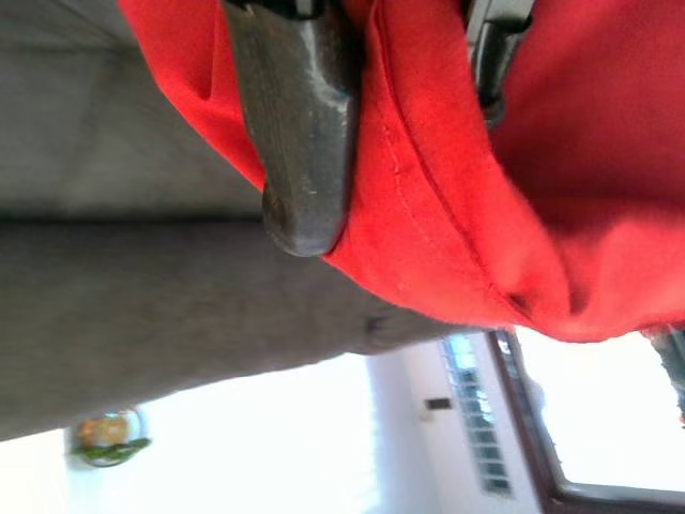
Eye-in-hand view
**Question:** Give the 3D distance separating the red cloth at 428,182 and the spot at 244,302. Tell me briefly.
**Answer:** They're about 50.8 cm apart.

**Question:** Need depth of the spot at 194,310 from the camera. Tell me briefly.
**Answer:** It's roughly 50.3 cm from the lens.

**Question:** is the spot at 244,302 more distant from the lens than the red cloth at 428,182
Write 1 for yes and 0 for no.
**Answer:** 1

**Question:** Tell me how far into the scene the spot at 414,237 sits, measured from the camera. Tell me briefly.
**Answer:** The camera is 6.5 cm from the spot at 414,237.

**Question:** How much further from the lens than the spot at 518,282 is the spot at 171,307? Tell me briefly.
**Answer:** Approximately 42.1 cm.

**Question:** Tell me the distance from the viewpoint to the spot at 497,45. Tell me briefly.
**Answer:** It's roughly 6.4 cm from the lens.

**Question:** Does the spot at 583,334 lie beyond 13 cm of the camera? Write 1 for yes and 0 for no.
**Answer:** 0

